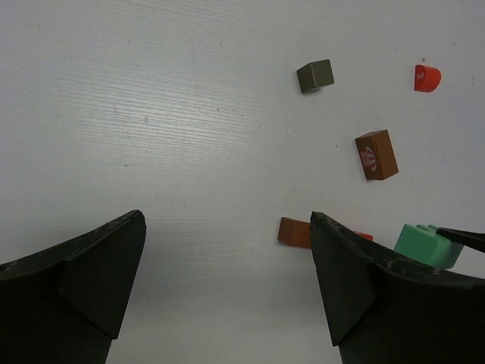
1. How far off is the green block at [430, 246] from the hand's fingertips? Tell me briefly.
The green block at [430, 246] lies roughly 0.178 metres from the fingertips.
